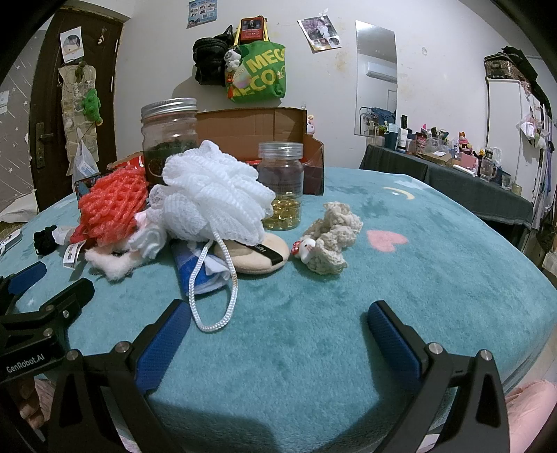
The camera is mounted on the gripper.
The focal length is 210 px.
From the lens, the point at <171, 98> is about 1.04 meters away.
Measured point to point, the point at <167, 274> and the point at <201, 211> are 0.05 meters apart.
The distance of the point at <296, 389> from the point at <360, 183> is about 0.38 meters.
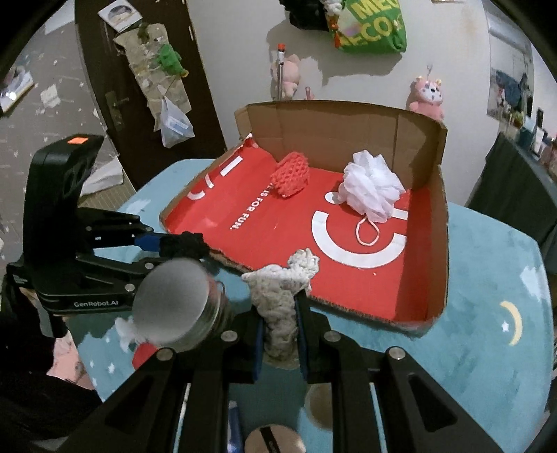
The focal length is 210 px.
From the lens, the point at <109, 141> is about 0.76 meters away.
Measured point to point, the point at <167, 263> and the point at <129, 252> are 0.30 meters apart.
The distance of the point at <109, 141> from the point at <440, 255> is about 1.32 meters.
